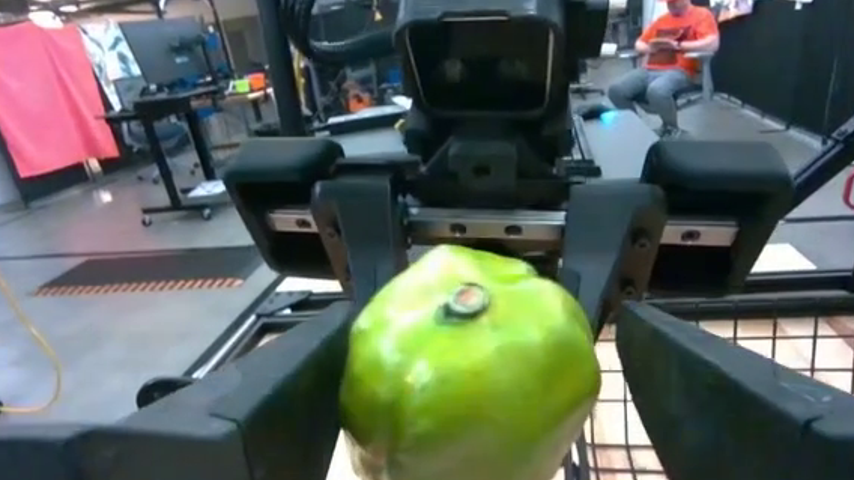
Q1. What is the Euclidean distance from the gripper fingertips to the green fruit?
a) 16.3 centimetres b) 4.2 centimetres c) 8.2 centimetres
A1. b)

